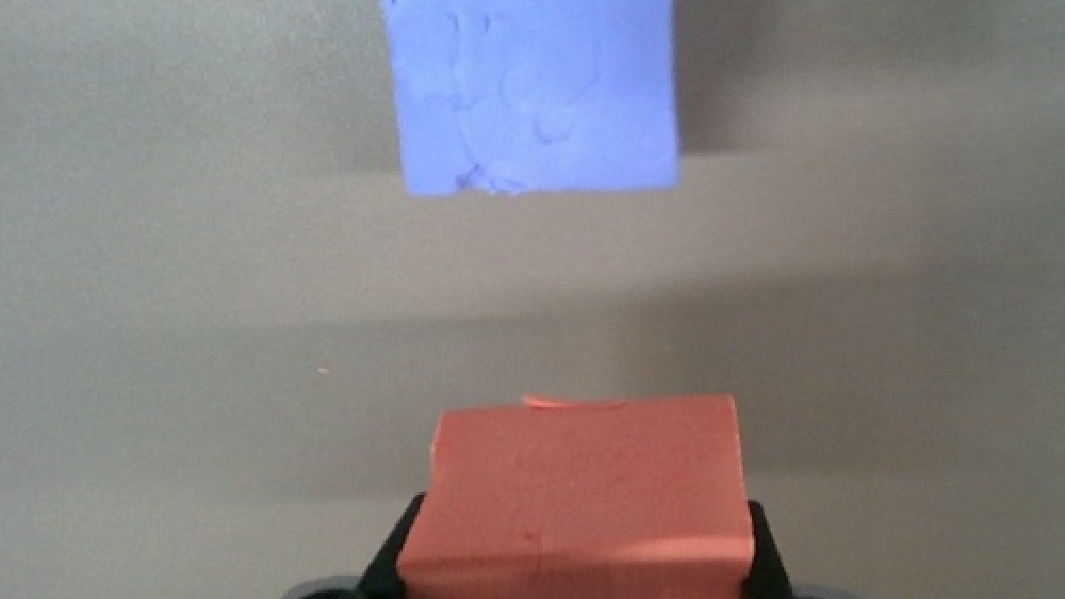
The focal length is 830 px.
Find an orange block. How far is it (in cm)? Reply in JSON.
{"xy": [574, 568], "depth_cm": 12.3}
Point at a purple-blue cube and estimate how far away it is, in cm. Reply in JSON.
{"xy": [531, 30], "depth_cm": 16.8}
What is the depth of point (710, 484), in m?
0.140
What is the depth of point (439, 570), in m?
0.123
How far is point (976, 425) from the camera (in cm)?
25.9
